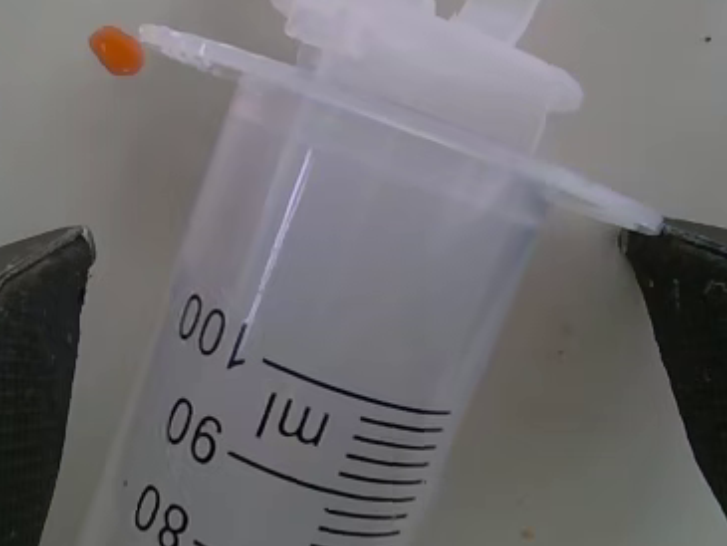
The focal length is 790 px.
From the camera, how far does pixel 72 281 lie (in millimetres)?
92

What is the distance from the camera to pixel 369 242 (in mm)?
80

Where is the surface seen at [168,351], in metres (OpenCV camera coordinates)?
(-0.021, 0.008, 0.084)

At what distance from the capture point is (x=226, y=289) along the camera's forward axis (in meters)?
0.08

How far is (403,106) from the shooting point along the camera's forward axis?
79 millimetres

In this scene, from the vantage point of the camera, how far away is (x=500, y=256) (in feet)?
0.28

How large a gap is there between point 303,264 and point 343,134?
0.01 metres

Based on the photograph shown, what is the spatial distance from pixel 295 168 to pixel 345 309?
0.050ft

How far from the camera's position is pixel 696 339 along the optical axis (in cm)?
8.8

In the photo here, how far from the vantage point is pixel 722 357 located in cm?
8.3

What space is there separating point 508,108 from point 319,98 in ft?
0.07

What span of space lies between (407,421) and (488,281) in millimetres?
17

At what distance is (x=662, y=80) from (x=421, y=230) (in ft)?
0.14

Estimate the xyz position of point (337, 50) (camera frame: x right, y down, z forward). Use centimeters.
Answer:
(-0.3, -2.3, 8.0)

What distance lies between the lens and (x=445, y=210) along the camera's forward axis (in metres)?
0.08

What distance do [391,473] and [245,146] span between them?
0.123 feet

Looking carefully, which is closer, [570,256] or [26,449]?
[26,449]

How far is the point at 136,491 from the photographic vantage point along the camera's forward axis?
85mm

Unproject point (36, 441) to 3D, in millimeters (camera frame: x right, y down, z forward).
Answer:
(-33, 17, 79)
